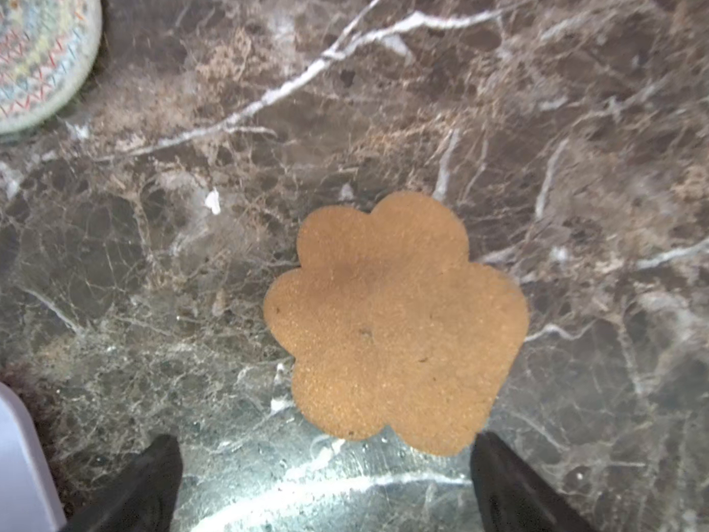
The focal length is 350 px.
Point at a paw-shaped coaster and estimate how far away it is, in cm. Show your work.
Position in the image: (393, 322)
Edge pixels: (339, 438), (446, 207)
Size in pixels = √((446 - 339)² + (438 - 207)²) = 255 px
True size ≈ 11.9 cm
Depth = focal length · true size / size in pixels = 350 · 11.9 / 255 = 16.3 cm
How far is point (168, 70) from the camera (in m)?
0.178
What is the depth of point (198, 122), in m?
0.177
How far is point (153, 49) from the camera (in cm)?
17.8
